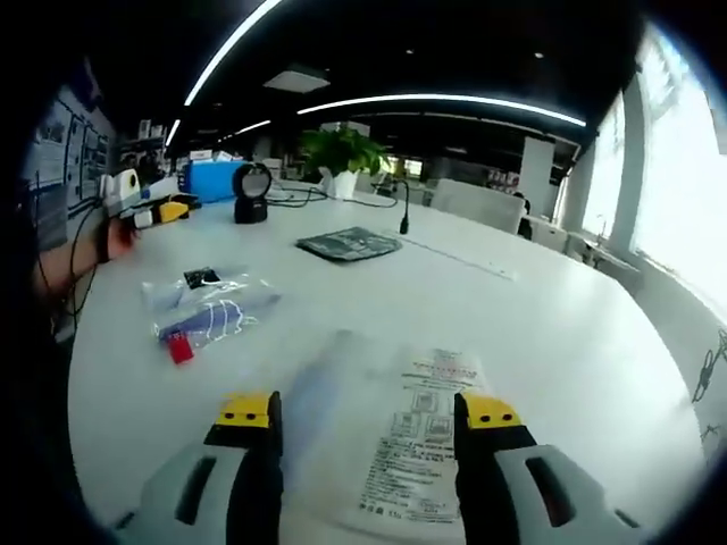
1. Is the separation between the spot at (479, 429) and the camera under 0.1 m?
Yes.
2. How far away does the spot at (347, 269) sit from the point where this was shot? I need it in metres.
0.320 m.
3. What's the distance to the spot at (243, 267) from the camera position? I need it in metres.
0.280 m.
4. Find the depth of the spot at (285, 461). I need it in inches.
3.6 in.
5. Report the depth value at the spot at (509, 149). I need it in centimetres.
422.8 cm.
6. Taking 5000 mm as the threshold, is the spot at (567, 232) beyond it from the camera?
No.
